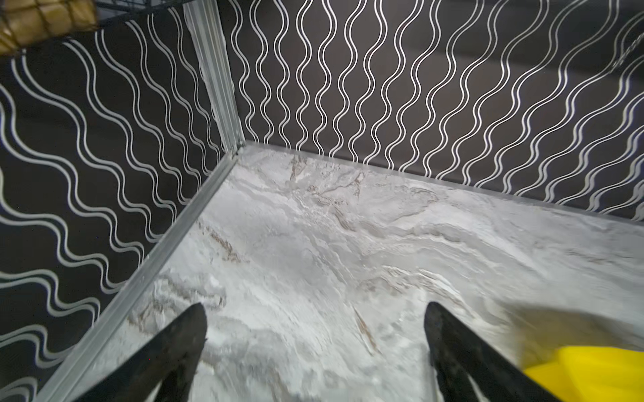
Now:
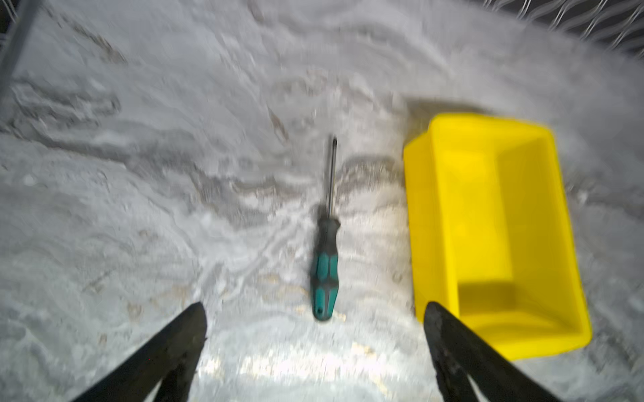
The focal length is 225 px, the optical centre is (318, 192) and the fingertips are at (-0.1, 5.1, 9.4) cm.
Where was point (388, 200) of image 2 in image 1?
out of view
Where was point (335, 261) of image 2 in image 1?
out of view
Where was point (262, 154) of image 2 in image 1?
[348, 368]
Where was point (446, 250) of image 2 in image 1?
out of view
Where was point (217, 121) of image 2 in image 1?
[305, 322]
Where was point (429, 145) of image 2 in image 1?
[566, 378]
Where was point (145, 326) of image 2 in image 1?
out of view
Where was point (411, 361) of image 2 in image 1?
out of view
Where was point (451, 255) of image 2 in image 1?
out of view
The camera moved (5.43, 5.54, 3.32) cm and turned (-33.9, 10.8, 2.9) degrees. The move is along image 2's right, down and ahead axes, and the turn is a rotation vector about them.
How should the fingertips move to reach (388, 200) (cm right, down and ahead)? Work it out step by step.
Match in image 1: out of view, so can't triangulate
Depth by eye ≈ 31.0 cm
Right of the camera = (x - centre x) * depth / focal length = (388 - 318) * 31.0 / 225 = 9.6 cm
Down from the camera = (y - centre y) * depth / focal length = (200 - 192) * 31.0 / 225 = 1.1 cm
Offset = (right, down, depth) - fingertips = (9.6, 1.1, 31.0) - (-0.1, 5.1, 9.4) = (9.7, -4.0, 21.6) cm
If I closed now, would that point be between the fingertips? no
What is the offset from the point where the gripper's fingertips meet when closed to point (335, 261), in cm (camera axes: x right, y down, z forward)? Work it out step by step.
Match in image 1: out of view, so can't triangulate
Depth by eye ≈ 25.6 cm
Right of the camera ≈ 1.9 cm
Down from the camera ≈ 7.3 cm
Offset = (right, down, depth) - fingertips = (1.9, 7.3, 25.6) - (-0.1, 5.1, 9.4) = (2.0, 2.2, 16.2) cm
If I closed now, would that point be between the fingertips? no
